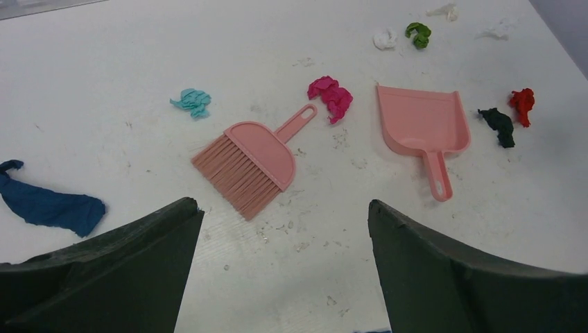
Query: Which is further into the scene, point (x=123, y=258) or point (x=213, y=96)? Tell me briefly.
Result: Point (x=213, y=96).
Query: Depth check: which is nearer the camera, point (x=147, y=198) or point (x=474, y=106)? Tell me briefly.
Result: Should be point (x=147, y=198).
Query: Camera-to-point (x=360, y=39) range? Answer in a sentence.
Result: I'd say 52.3 centimetres.
Query: what is distance between point (x=14, y=31) and point (x=213, y=96)
Tell me briefly.
Result: 30.9 centimetres
Query: Estimate, in the real 3D scene, the distance from point (x=147, y=198) to point (x=107, y=190). Tell me briefly.
Result: Just about 5.3 centimetres.
Query: Please report the distance between the lens and point (x=107, y=190). Answer in a sentence.
Result: That's 39.4 centimetres.
Query: Find the distance between point (x=14, y=31) and the camera. Tell me briefly.
Result: Roughly 44.1 centimetres from the viewpoint.
